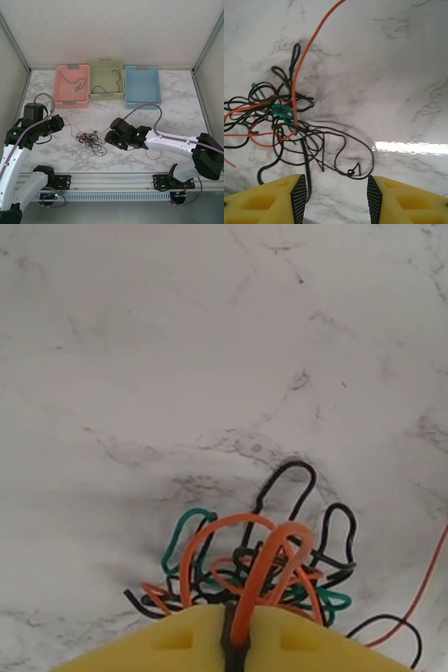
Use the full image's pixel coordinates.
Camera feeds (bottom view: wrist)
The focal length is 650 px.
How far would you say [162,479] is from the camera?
0.998ft

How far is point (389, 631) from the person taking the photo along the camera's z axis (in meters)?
0.352

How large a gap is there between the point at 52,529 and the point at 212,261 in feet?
0.497

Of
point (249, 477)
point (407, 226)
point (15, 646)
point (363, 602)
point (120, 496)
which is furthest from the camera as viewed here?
point (407, 226)

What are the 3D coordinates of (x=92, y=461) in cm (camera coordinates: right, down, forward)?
(-5.9, 0.6, 29.1)

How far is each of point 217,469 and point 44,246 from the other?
0.424 feet

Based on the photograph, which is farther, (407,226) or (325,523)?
(407,226)

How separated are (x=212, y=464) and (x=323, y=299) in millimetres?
112

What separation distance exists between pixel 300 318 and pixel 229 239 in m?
0.055

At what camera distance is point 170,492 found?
0.305 m

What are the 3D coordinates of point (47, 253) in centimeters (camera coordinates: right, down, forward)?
(-7.9, -8.7, 28.9)

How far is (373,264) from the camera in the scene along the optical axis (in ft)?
1.207

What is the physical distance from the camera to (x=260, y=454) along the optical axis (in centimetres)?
32.7

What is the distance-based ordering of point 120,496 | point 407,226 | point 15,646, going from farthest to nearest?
point 407,226, point 120,496, point 15,646

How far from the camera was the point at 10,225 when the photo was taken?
28.3cm

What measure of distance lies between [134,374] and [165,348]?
0.021m

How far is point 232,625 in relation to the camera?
84mm

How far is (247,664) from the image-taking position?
75 mm

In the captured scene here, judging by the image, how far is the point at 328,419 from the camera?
0.346 metres

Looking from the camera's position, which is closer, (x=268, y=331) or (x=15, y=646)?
(x=15, y=646)

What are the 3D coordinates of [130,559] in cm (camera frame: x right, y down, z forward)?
(-4.2, 5.0, 29.5)
